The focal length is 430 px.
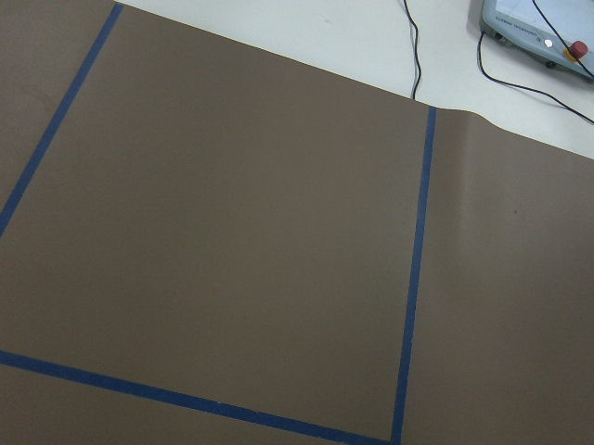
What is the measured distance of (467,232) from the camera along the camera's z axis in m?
0.494

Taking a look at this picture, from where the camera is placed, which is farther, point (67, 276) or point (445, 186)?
point (445, 186)

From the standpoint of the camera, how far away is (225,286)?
415mm

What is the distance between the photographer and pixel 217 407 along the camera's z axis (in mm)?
376

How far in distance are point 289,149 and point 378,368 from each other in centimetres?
24.9

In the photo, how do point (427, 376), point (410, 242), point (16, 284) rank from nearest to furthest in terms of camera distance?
point (16, 284) < point (427, 376) < point (410, 242)

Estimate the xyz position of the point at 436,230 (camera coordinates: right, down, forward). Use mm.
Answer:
(157, 6, 486)

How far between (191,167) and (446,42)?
0.542 m

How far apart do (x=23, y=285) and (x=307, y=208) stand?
0.275 meters

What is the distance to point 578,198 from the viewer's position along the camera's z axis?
54.7 centimetres

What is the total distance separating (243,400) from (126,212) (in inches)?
8.20

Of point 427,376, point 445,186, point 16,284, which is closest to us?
point 16,284

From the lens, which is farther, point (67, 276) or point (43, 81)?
point (43, 81)

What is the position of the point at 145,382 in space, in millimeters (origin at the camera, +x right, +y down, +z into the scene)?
(-131, 136, 371)

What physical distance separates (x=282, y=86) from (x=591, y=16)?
0.696 m

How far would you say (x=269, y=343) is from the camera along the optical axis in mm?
405

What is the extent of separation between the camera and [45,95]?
1.459 feet

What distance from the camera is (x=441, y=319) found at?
45.0cm

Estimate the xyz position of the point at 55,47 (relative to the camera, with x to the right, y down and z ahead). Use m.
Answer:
(-0.263, -0.193, 0.467)

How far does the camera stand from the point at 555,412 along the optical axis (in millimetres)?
439

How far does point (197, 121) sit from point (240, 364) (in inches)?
10.20

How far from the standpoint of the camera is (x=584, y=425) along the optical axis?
44.1 cm

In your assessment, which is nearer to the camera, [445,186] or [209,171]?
[209,171]
